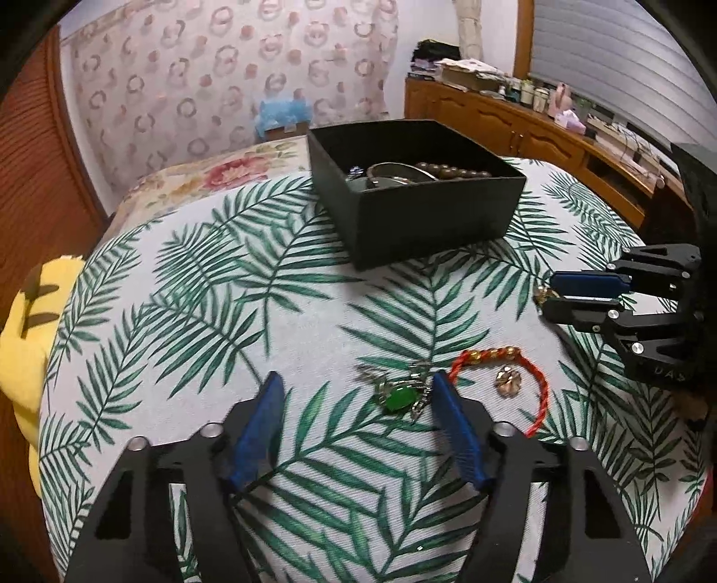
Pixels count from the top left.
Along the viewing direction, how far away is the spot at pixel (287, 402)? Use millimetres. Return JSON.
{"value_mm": 121}
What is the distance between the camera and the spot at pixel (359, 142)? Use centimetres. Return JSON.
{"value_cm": 21.4}
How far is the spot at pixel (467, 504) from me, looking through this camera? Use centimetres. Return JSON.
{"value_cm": 8.9}
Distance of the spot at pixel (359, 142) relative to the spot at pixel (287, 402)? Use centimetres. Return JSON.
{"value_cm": 21.4}
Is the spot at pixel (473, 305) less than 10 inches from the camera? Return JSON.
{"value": true}
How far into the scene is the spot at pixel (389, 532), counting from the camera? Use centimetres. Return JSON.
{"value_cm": 8.4}
